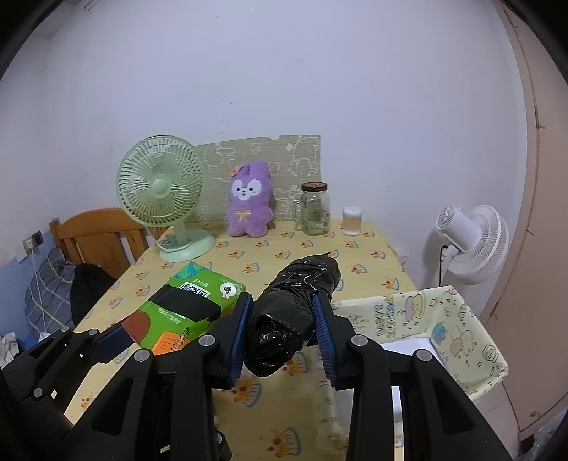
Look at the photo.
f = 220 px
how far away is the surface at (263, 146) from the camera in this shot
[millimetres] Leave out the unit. 629
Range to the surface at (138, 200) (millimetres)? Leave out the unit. 408
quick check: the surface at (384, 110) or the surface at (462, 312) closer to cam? surface at (462, 312)
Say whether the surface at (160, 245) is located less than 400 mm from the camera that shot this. no
